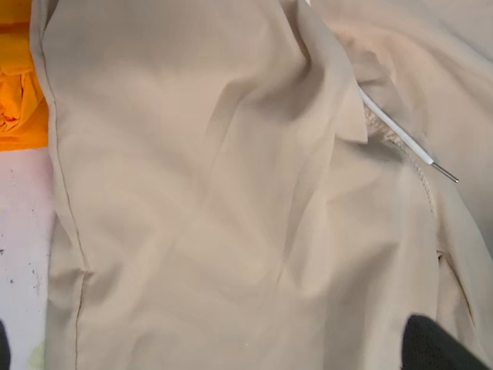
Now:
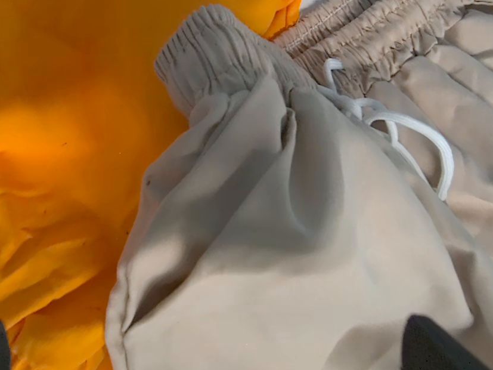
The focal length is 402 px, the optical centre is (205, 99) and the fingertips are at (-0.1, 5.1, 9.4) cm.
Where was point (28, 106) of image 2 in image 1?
out of view
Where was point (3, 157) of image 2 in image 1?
out of view
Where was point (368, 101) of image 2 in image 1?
out of view
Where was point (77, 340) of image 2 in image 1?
[11, 43]
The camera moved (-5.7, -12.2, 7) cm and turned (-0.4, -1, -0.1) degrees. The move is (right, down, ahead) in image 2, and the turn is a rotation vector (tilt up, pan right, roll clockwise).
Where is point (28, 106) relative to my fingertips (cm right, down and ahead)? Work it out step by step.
In image 1: out of view, so can't triangulate
Depth: about 17.8 cm
Right of the camera = (x - centre x) * depth / focal length = (28 - 205) * 17.8 / 402 = -7.8 cm
Down from the camera = (y - centre y) * depth / focal length = (106 - 99) * 17.8 / 402 = 0.3 cm
Offset = (right, down, depth) - fingertips = (-7.8, 0.3, 17.8) - (-0.1, 5.1, 9.4) = (-7.7, -4.8, 8.4) cm
Between the fingers? no
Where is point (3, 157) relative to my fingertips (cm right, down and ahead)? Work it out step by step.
In image 1: out of view, so can't triangulate
Depth: about 19.0 cm
Right of the camera: about -9.5 cm
Down from the camera: about 2.5 cm
Offset = (right, down, depth) - fingertips = (-9.5, 2.5, 19.0) - (-0.1, 5.1, 9.4) = (-9.4, -2.6, 9.6) cm
Between the fingers? no
